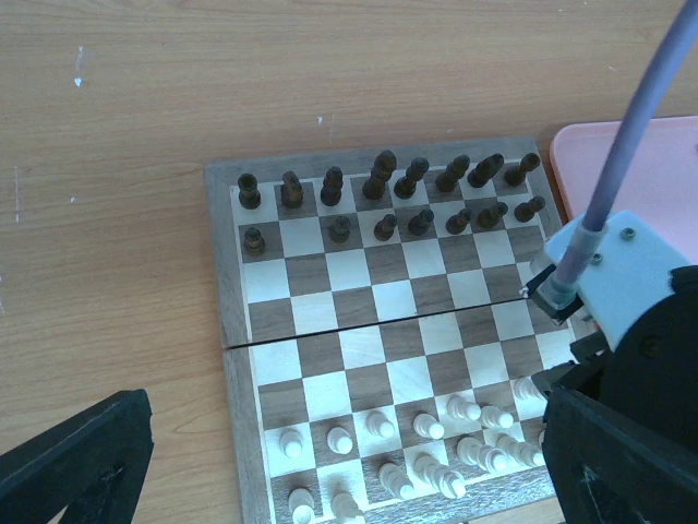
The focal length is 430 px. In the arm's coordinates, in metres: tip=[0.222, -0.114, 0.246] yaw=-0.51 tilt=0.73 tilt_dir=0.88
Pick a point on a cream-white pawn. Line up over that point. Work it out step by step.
Cream-white pawn: pixel (491, 459)
Spot straight below the gripper: (300, 397)
Error right in the image ~ 0.115 m
Error up in the image ~ -0.036 m
Image right, in the arm's axes = (cos(yaw), sin(yaw)) = (cos(-0.51), sin(-0.51)) = (0.873, -0.488)
Image up, in the arm's axes = (-sin(yaw), cos(yaw)) = (0.488, 0.873)
Move = error right * image right + error up * image up = 0.115 * (0.873, -0.488) + (-0.036) * (0.488, 0.873) = (0.083, -0.088) m
Goal = tip + move = (0.222, -0.114) + (0.083, -0.088) = (0.305, -0.202) m
Length of the move = sqrt(0.083**2 + (-0.088)**2) = 0.121 m
Lined up before moving (within 0.02 m)? 0.121 >= 0.02, so no
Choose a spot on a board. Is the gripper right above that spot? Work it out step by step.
Board: pixel (394, 326)
Spot straight below the gripper: (300, 397)
Error right in the image ~ 0.068 m
Error up in the image ~ 0.049 m
Image right, in the arm's axes = (cos(yaw), sin(yaw)) = (cos(-0.51), sin(-0.51)) = (0.873, -0.488)
Image up, in the arm's axes = (-sin(yaw), cos(yaw)) = (0.488, 0.873)
Move = error right * image right + error up * image up = 0.068 * (0.873, -0.488) + 0.049 * (0.488, 0.873) = (0.083, 0.010) m
Goal = tip + move = (0.222, -0.114) + (0.083, 0.010) = (0.305, -0.104) m
Length of the move = sqrt(0.083**2 + 0.010**2) = 0.084 m
Lined up (within 0.02 m)? 0.084 >= 0.02, so no
